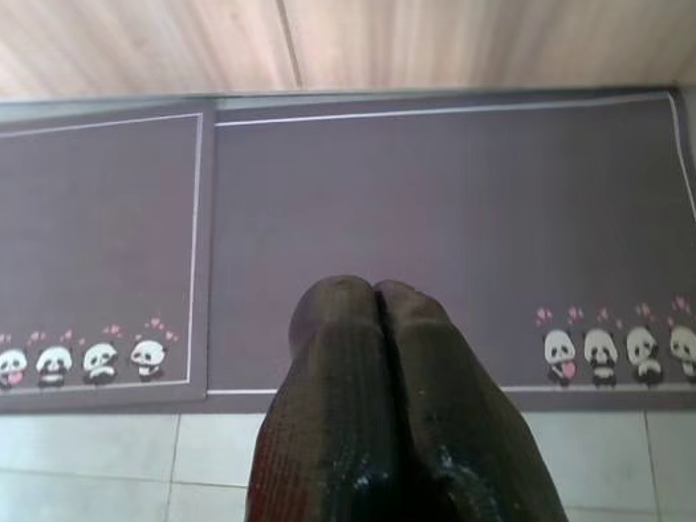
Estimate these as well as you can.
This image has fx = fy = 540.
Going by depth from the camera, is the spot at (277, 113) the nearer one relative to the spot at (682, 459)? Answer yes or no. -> No
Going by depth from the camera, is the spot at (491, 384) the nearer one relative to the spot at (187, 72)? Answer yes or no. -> Yes
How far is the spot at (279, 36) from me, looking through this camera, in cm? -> 68.5
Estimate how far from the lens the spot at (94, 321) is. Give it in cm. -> 72.0
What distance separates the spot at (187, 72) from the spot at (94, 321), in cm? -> 36.9
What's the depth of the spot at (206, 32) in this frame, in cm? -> 68.0
